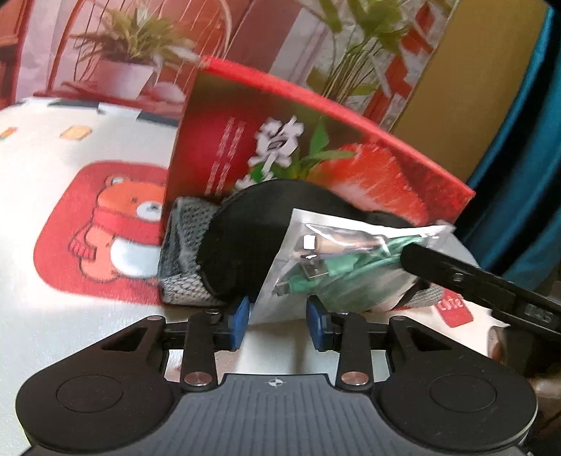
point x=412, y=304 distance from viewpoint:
0.253 m.
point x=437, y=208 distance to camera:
0.248 m.
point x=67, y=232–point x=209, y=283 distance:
0.130 m.
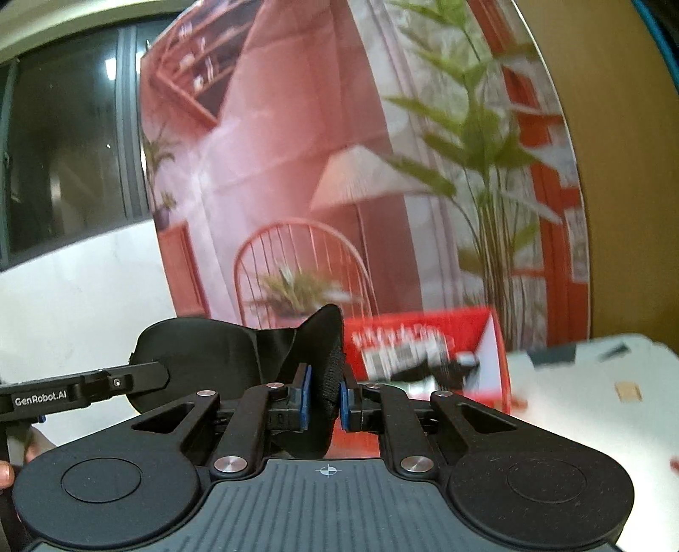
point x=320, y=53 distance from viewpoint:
0.661 m.
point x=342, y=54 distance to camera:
0.641 m.
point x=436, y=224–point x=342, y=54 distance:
0.502 m.
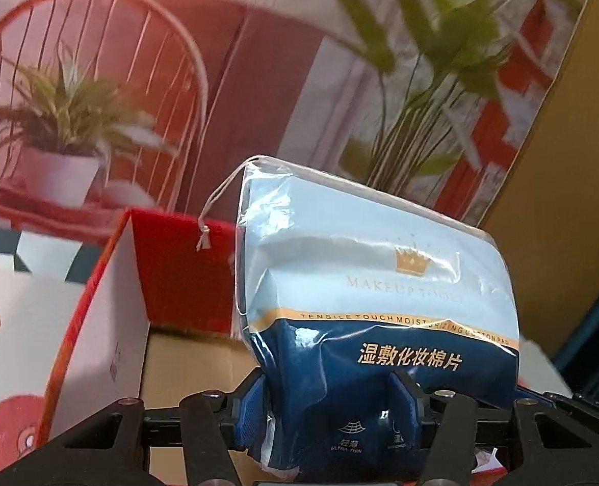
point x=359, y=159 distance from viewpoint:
0.591 m.
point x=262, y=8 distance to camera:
0.453 m.
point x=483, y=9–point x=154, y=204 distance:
0.616 m.
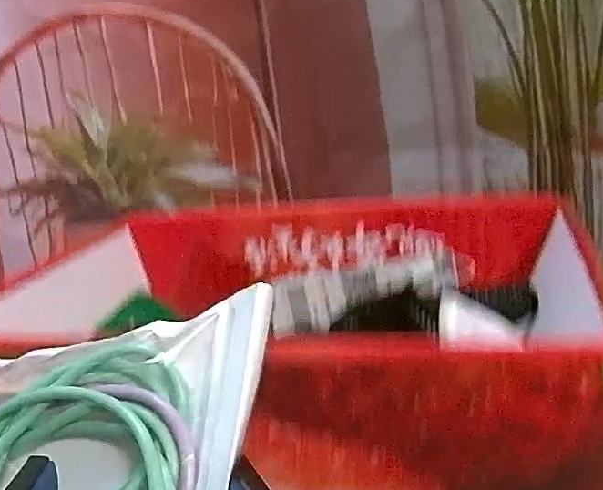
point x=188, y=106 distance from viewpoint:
0.785 m.
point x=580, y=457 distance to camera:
0.222 m.
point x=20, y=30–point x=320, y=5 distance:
0.394 m.
